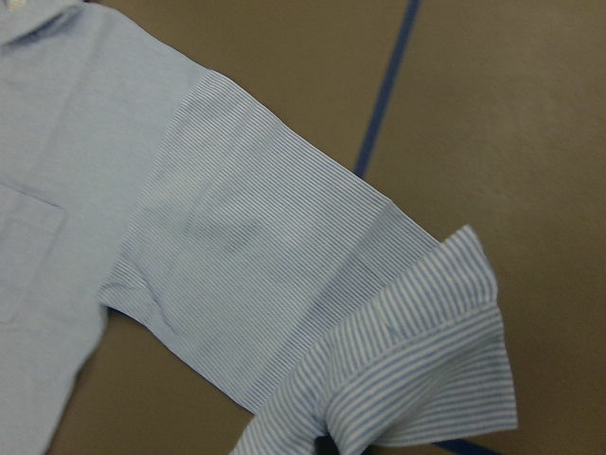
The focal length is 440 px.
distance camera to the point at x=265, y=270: 33.5 centimetres
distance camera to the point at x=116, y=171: 37.6 centimetres
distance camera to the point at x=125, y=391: 33.5 centimetres
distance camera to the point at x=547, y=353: 27.6 centimetres
